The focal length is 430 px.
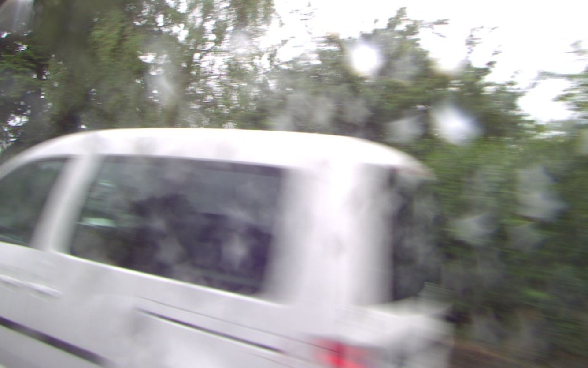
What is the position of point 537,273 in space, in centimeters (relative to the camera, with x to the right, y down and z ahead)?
(267, 95, 482)

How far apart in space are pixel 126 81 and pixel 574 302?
30.3 ft

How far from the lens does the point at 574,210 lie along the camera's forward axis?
5.01 meters

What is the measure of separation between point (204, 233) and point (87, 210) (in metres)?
0.80

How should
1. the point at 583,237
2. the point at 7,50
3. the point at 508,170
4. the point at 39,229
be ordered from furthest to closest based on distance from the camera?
1. the point at 7,50
2. the point at 508,170
3. the point at 583,237
4. the point at 39,229

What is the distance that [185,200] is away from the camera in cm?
201

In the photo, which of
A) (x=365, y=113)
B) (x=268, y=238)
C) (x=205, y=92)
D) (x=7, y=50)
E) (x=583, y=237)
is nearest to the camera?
(x=268, y=238)

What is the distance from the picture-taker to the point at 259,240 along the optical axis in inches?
85.5

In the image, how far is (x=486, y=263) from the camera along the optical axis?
508 centimetres

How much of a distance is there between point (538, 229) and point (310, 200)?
403 centimetres

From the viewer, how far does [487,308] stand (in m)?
5.14

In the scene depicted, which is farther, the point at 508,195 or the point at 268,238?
the point at 508,195

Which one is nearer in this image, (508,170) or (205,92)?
(508,170)

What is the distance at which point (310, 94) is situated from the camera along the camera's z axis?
215 inches

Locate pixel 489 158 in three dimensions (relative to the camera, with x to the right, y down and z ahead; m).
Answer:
(2.45, -0.31, 5.56)

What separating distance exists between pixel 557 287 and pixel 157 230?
4454 millimetres

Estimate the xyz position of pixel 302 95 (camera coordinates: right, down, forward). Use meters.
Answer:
(0.10, -1.05, 5.48)

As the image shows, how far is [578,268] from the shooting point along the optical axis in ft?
15.3

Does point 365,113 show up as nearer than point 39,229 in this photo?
No

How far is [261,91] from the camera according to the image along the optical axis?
6.60 meters

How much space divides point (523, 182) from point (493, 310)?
60.4 inches

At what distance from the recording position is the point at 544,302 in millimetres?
4686

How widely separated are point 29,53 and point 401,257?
1233cm
